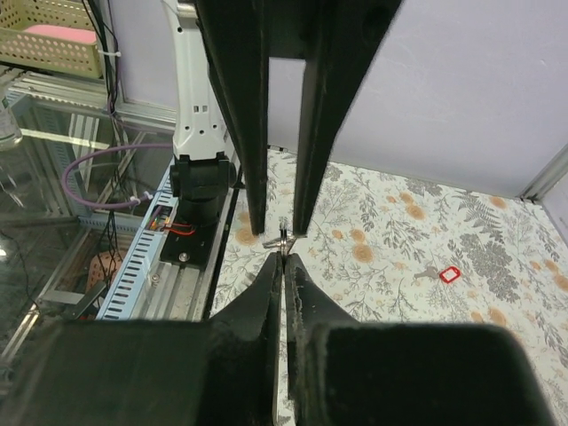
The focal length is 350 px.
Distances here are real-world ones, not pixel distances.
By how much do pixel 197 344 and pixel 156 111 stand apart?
0.820 meters

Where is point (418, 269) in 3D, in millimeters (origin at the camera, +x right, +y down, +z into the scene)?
(229, 91, 605)

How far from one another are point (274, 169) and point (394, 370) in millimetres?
691

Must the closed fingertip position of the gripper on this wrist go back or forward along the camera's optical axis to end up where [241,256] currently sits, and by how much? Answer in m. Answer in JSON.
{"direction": "forward", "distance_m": 0.401}

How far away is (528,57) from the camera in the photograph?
2.130 feet

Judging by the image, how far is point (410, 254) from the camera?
2.058ft

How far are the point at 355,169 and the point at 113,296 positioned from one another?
53.5 cm

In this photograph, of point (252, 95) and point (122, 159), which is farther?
point (122, 159)

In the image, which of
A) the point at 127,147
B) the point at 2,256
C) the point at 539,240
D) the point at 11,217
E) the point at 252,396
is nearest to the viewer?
the point at 252,396

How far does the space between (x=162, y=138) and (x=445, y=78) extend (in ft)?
1.965

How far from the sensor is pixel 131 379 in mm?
31

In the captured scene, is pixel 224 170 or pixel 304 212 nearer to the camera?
pixel 304 212

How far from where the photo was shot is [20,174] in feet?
1.890

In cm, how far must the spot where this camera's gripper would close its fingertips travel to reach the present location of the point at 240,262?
40.3

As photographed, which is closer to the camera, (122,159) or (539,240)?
(122,159)

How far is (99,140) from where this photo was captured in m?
0.693

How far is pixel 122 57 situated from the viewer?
0.699 m

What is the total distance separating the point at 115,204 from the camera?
0.555m

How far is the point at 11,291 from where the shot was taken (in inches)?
17.38

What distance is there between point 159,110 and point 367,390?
32.75 inches

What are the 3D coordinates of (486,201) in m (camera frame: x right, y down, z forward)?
(0.456, -0.037, 0.787)

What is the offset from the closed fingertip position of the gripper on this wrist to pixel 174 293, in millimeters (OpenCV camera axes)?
(-157, 89, 337)

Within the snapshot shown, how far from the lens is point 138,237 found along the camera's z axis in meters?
0.536

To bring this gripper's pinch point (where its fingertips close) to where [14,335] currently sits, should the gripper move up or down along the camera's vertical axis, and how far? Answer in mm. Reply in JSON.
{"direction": "down", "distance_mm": 122}

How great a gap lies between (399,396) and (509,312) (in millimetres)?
677

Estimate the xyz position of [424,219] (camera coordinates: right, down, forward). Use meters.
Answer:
(0.277, 0.005, 0.699)

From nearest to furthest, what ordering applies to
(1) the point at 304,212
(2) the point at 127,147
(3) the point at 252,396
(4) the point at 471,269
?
(3) the point at 252,396 → (1) the point at 304,212 → (4) the point at 471,269 → (2) the point at 127,147
